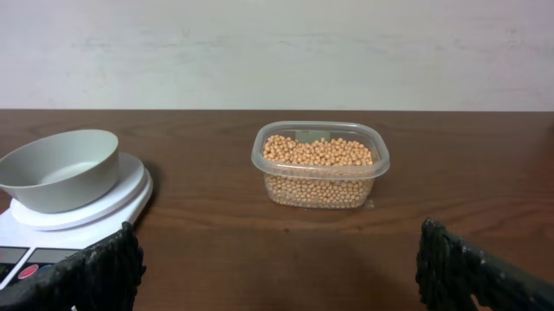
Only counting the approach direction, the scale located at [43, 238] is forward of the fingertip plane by 153mm.
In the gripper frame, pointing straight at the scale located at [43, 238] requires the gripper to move down.
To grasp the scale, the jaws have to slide left.
